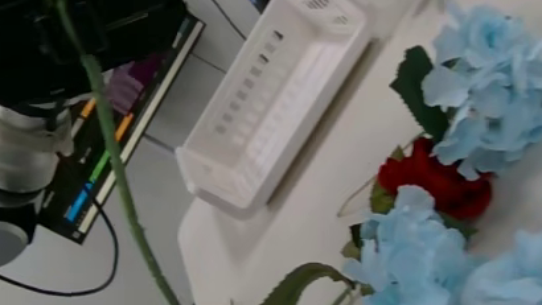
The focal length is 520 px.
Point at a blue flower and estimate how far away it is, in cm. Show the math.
Pixel: (500, 91)
Endpoints: (464, 173), (514, 18)
Size in pixels = sqrt((514 - 464)**2 + (173 - 18)**2) = 163 px
Real size ~ 12.6 cm
Distance = focal length * real size / size in pixels = 520 * 12.6 / 163 = 40.2 cm
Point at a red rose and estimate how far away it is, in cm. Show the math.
Pixel: (448, 190)
Endpoints: (389, 158), (491, 197)
Size in pixels = sqrt((491 - 389)**2 + (197 - 158)**2) = 109 px
Real size ~ 8.7 cm
Distance = focal length * real size / size in pixels = 520 * 8.7 / 109 = 41.5 cm
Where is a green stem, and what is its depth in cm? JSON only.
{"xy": [91, 67], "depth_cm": 22.8}
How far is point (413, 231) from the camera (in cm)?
34.9
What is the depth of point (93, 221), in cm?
204.4
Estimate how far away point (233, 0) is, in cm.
245.1
